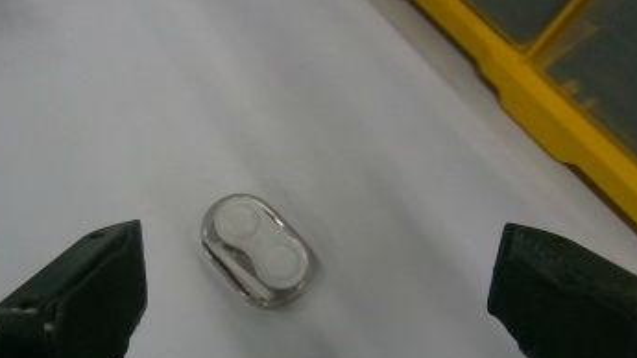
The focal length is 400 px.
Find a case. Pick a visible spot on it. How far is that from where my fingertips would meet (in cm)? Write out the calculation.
Where the fingertips would meet: at (308, 242), depth ≈ 11.2 cm
Case: at (257, 250), depth ≈ 20.4 cm
Forward = object depth - fingertip depth = 20.4 - 11.2 = 9.2 cm
Right of the fingertips ≈ -1.8 cm
Down from the fingertips ≈ 0.9 cm
Total distance = √(forward² + right² + down²) = √(9.2² + (-1.8)² + 0.9²) = 9.4 cm
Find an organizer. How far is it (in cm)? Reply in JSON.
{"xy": [588, 100], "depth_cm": 22.5}
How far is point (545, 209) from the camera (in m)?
0.239
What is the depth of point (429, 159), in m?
0.248
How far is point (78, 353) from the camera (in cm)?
6.5
